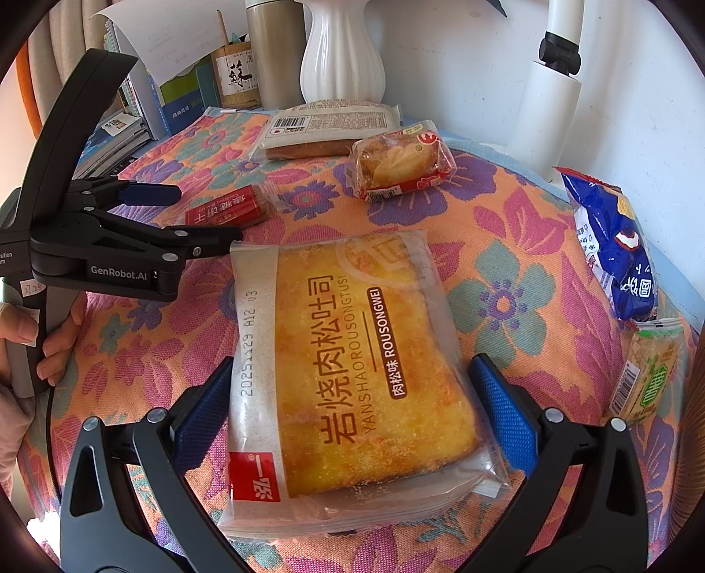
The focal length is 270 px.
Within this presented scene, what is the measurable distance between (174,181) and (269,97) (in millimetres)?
165

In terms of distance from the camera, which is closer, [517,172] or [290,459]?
[290,459]

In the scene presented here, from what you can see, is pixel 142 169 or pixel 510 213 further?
pixel 142 169

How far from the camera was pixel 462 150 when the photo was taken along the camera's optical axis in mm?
179

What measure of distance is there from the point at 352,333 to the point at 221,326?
72 millimetres

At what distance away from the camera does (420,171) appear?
0.148 m

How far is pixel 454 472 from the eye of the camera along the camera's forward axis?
0.226 ft

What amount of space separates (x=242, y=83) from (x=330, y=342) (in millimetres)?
426

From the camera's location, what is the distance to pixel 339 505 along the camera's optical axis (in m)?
0.063

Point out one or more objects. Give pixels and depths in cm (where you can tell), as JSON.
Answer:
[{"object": "red packet", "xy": [229, 210], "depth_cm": 16.0}, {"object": "blue bag", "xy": [617, 243]}, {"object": "small green packet", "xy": [648, 370]}, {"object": "yellow toast packet", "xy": [353, 353], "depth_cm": 9.2}]

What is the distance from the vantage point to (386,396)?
0.272 ft

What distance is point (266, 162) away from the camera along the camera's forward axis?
0.213 m

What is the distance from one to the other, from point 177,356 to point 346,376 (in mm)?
92

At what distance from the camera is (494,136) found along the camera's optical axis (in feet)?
0.809

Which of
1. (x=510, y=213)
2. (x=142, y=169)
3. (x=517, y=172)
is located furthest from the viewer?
(x=142, y=169)

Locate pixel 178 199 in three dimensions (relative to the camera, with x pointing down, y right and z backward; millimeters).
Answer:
(-75, -154, -194)

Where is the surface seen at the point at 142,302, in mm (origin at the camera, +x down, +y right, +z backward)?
(11, -133, -133)

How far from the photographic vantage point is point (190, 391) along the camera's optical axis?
3.06 inches
